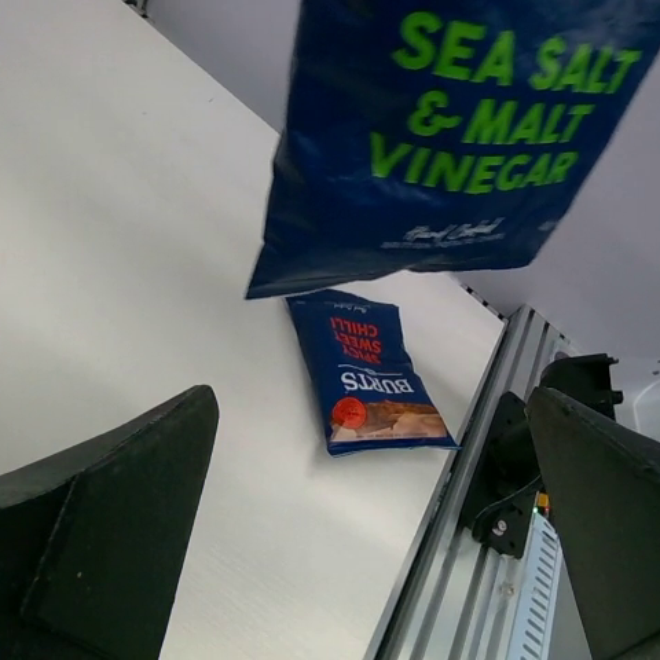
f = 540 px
Tell me the sideways distance I'd have to cover to line up with the bag at pixel (376, 406). Use centimeters.
Left by 0.5 centimeters
How far is the bag at pixel (376, 406) in front of your fingers, counting only the direction they point (centimeters)?
About 17.7 centimeters
